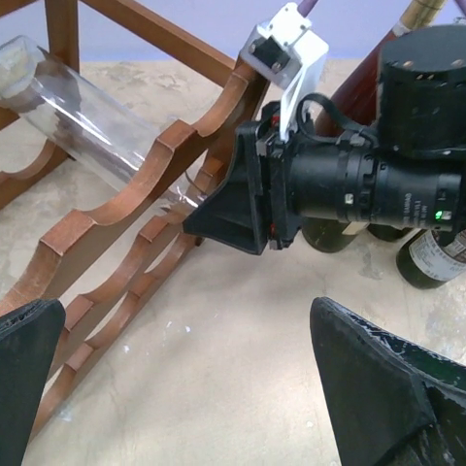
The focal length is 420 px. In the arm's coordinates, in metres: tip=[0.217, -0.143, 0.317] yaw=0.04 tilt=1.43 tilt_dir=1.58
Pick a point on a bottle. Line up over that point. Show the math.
Bottle: at (328, 235)
Where the gripper would land: (126, 441)
Offset right in the image ≈ 0.230 m
Offset up in the image ≈ 0.244 m
Image right, in the arm's axes = (cos(yaw), sin(yaw)) = (cos(0.04), sin(0.04)) = (0.999, 0.040)
Image up, in the arm's axes = (-sin(yaw), cos(yaw)) = (-0.040, 0.999)
Move = offset right × image right + offset up × image up = 0.230 × (0.999, 0.040) + 0.244 × (-0.040, 0.999) = (0.220, 0.253) m
Goal = tip + move = (0.217, -0.143) + (0.220, 0.253) = (0.437, 0.110) m
Length of the move = √(0.220² + 0.253²) = 0.335 m
Lined up to begin with (within 0.02 m)? 0.335 ≥ 0.02, so no
